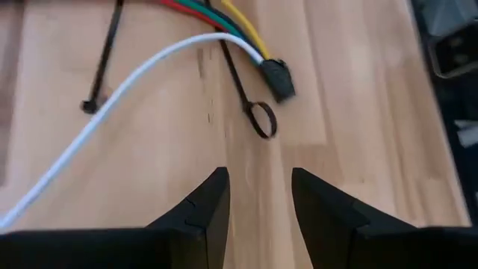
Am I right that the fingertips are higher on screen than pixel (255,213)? Yes.
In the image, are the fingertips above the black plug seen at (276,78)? No.
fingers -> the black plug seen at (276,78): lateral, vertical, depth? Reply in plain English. To get to the black plug seen at (276,78): 18 millimeters right, 34 millimeters up and 101 millimeters forward.
